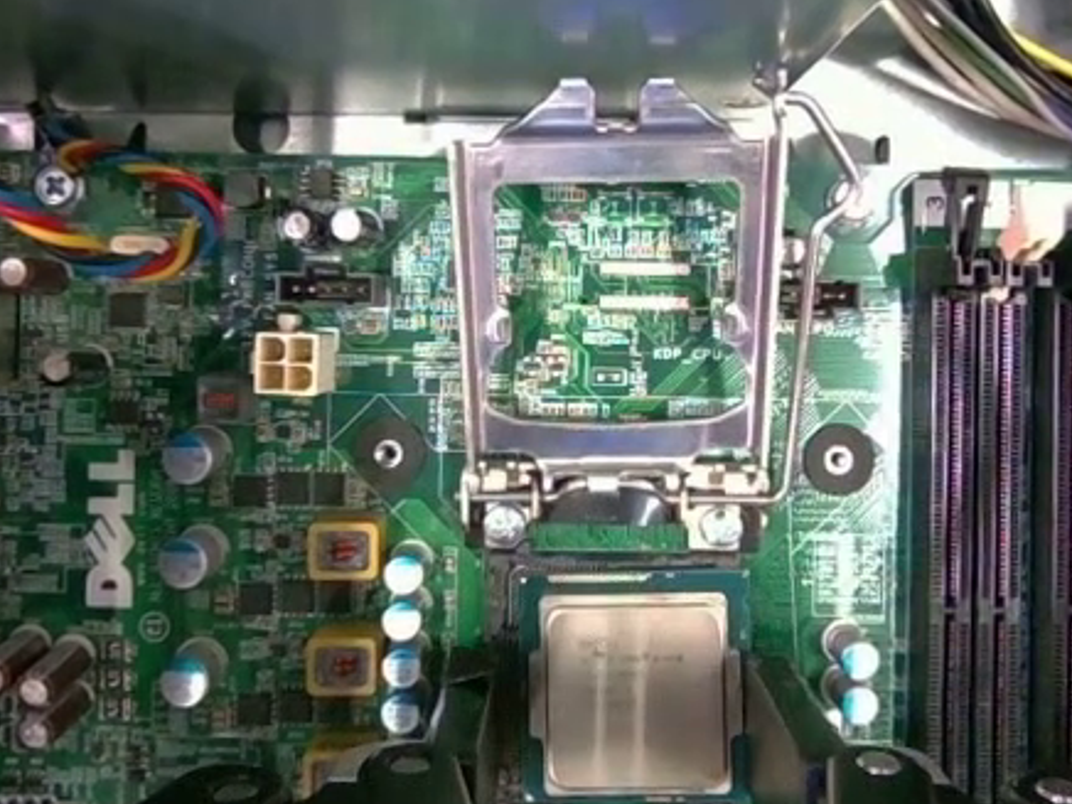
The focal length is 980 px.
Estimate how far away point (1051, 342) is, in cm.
15.8
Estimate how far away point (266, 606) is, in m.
0.160
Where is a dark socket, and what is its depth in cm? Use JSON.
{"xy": [510, 672], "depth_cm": 15.5}
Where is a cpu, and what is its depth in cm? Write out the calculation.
Location: (635, 687)
Edge pixels: (633, 596), (636, 792)
Apparent size = sqrt((636 - 633)**2 + (792 - 596)**2) = 196 px
Actual size ~ 3.2 cm
Distance = focal length * actual size / apparent size = 980 * 3.2 / 196 = 16.0 cm
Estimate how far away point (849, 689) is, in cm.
15.6
